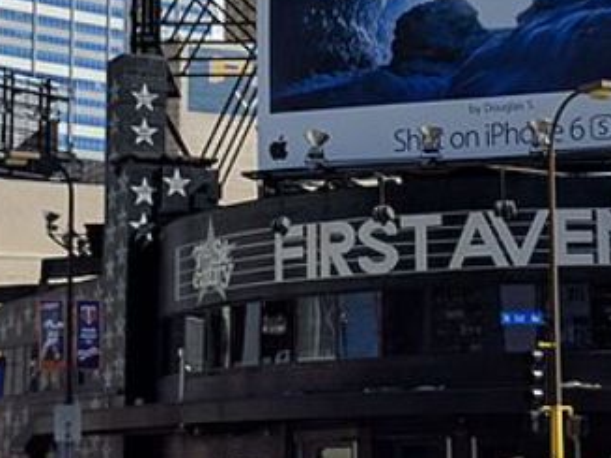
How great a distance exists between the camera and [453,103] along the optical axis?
1809 inches

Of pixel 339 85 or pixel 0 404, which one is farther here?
pixel 0 404

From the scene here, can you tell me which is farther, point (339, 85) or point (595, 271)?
point (339, 85)

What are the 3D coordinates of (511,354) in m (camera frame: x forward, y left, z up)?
(38.33, -4.50, -2.75)

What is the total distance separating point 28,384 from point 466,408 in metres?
25.6

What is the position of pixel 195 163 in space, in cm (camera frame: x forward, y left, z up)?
(5036, 314, 188)

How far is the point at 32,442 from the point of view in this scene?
189 feet

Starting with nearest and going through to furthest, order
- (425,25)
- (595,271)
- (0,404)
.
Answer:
1. (595,271)
2. (425,25)
3. (0,404)

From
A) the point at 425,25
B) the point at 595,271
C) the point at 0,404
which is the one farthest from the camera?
the point at 0,404

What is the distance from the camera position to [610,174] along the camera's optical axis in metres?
39.7

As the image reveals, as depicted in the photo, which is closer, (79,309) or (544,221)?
(544,221)

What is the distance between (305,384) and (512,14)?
12.3 meters

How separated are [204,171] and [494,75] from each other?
31.0 ft

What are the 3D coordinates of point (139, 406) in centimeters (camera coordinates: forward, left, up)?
(4598, 426, -455)

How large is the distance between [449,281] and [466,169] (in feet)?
20.7

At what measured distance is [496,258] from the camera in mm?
38753

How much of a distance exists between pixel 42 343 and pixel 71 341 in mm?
7384

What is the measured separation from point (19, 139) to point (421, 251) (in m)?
36.1

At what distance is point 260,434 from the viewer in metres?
43.4

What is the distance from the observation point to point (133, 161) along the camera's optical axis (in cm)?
4940

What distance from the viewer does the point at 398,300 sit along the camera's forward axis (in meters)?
39.7

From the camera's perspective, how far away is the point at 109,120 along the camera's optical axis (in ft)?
167

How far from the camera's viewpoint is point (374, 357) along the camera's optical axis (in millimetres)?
39721
